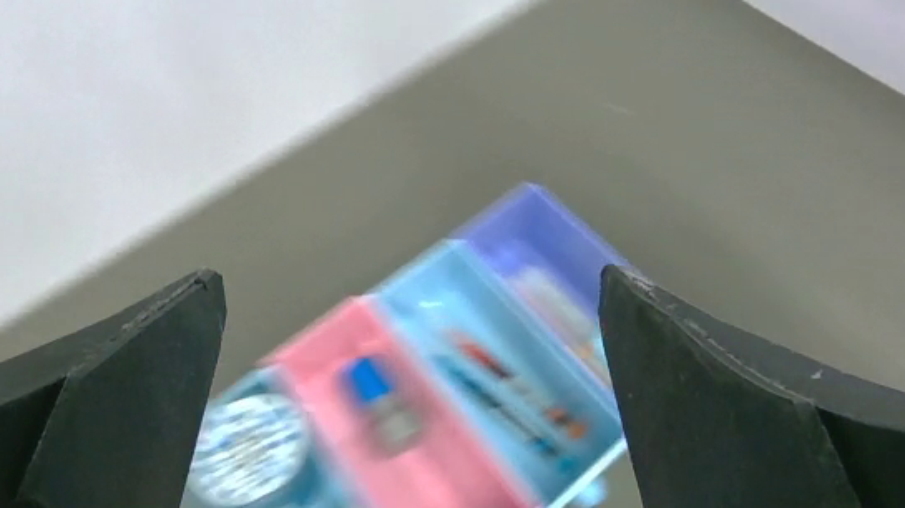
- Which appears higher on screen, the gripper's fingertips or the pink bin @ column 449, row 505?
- The gripper's fingertips.
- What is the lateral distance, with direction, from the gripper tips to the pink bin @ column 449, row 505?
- 2.8cm right.
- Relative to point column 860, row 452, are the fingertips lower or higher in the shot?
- Higher.
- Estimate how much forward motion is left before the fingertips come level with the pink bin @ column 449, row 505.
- 3.7cm.
